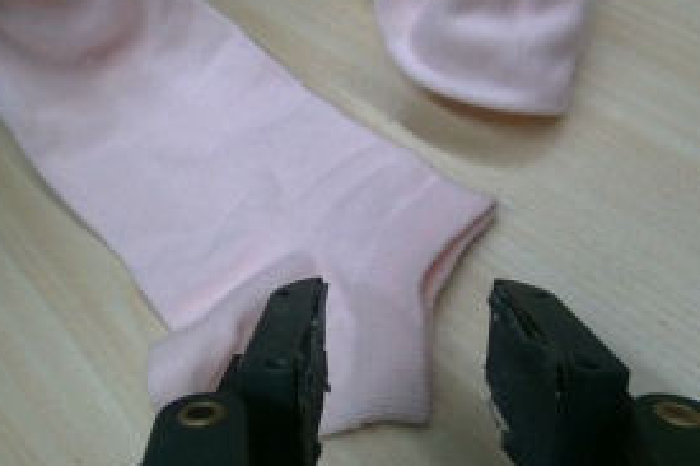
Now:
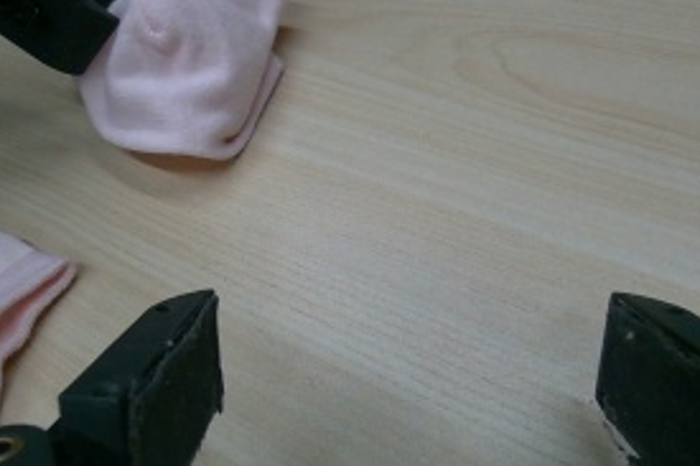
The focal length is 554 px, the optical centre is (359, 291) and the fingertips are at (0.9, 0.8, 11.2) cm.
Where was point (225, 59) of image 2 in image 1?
out of view
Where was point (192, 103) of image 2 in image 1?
[546, 52]
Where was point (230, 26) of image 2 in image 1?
out of view
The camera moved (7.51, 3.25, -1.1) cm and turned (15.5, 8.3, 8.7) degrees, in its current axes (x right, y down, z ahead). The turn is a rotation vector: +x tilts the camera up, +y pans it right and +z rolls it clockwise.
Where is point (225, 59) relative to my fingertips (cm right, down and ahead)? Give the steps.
Match in image 1: out of view, so can't triangulate
Estimated depth: about 17.1 cm
Right of the camera = (x - centre x) * depth / focal length = (225 - 359) * 17.1 / 554 = -4.1 cm
Down from the camera = (y - centre y) * depth / focal length = (59 - 291) * 17.1 / 554 = -7.2 cm
Offset = (right, down, depth) - fingertips = (-4.1, -7.2, 17.1) - (0.9, 0.8, 11.2) = (-5.0, -8.0, 5.9) cm
Would closing now pinch that exact spot? no
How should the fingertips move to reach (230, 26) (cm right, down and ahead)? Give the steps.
Match in image 1: out of view, so can't triangulate
Estimated depth: about 17.3 cm
Right of the camera = (x - centre x) * depth / focal length = (230 - 359) * 17.3 / 554 = -4.0 cm
Down from the camera = (y - centre y) * depth / focal length = (26 - 291) * 17.3 / 554 = -8.3 cm
Offset = (right, down, depth) - fingertips = (-4.0, -8.3, 17.3) - (0.9, 0.8, 11.2) = (-4.9, -9.1, 6.1) cm
Would closing now pinch that exact spot? no
